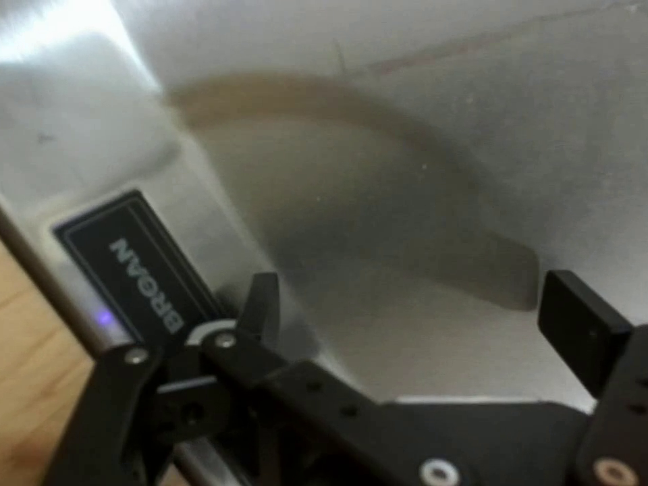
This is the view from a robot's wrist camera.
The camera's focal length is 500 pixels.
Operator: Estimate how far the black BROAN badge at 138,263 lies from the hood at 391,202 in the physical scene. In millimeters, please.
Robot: Approx. 81 mm
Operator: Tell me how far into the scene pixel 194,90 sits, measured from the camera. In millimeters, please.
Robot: Approx. 159 mm
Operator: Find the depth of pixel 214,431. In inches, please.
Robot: Approx. 4.6 in
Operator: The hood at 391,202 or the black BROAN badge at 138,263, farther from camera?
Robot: The hood
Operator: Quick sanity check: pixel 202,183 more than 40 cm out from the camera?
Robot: Nope
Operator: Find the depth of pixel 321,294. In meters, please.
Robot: Approx. 0.175 m
